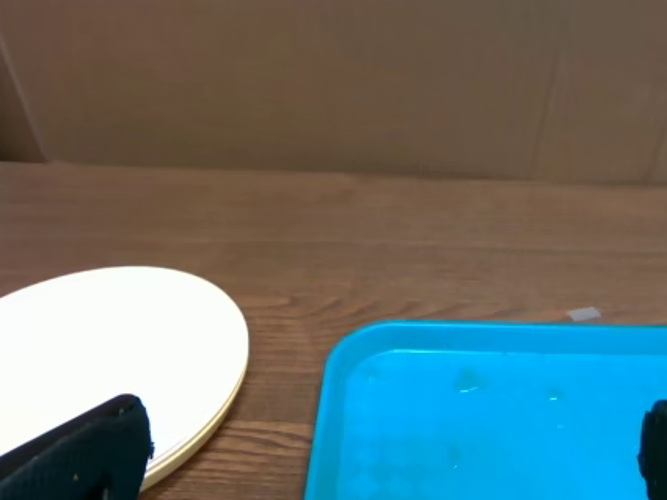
- Find how much deeper point (112, 165) is than point (66, 394) in this image. Measure in mm. Return JSON.
- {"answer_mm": 307}
- For point (272, 220) and point (462, 155), whose distance to the camera is larger? Return JSON.
- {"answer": "point (462, 155)"}
- Please identify which of point (143, 289) and point (589, 176) is nearest the camera. Return JSON.
- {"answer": "point (143, 289)"}
- Check whether the distance from the camera to point (540, 442) is below 100 mm. Return JSON.
- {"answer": false}
